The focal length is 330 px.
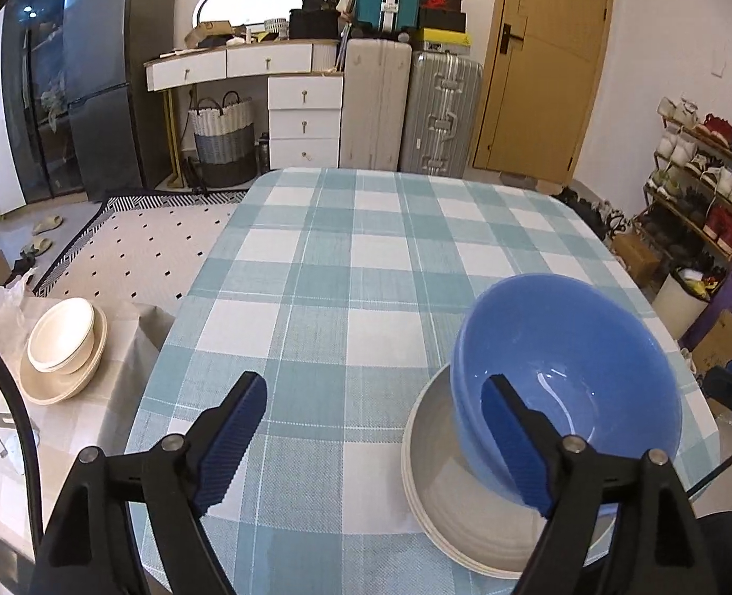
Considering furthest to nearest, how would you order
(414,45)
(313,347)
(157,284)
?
(414,45), (157,284), (313,347)

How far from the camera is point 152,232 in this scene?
1467mm

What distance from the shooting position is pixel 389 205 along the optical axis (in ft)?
2.119

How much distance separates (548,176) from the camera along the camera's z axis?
2499 millimetres

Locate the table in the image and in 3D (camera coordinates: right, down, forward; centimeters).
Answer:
[360, 253], at (-0.9, -7.0, 51.3)

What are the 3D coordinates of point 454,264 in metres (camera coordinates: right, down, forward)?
(0.144, -0.053, 0.510)

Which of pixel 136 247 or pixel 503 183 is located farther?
pixel 503 183

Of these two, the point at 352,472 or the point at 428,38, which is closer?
the point at 352,472

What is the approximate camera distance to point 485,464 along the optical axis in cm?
15.5

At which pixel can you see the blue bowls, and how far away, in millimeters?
[566, 374], 256 millimeters

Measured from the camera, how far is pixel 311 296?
430mm

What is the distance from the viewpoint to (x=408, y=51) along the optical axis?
4.438 ft

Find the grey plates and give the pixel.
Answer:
[461,507]

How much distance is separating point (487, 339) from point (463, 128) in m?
1.832

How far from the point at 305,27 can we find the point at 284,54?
239 mm

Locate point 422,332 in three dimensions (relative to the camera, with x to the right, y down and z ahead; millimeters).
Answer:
(70, 43, 398)

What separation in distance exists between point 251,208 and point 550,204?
762 millimetres

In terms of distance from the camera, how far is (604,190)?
82.25 inches

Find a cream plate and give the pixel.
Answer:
[55, 380]

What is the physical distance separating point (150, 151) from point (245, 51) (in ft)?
3.089

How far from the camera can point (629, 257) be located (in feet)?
4.581

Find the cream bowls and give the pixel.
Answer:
(63, 336)
